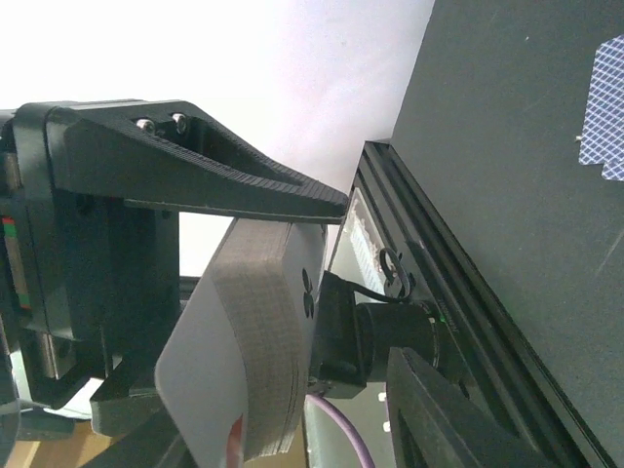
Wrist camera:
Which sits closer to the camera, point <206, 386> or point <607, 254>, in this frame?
point <206, 386>
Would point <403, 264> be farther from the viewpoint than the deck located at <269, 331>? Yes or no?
yes
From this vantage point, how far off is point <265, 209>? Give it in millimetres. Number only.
104
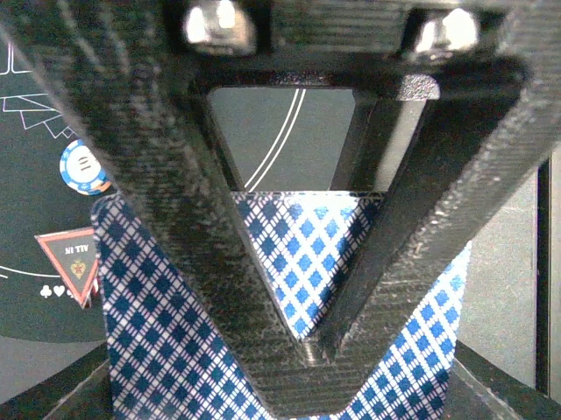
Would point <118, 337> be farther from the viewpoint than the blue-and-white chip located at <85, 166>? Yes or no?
no
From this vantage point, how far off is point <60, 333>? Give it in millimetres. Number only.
263
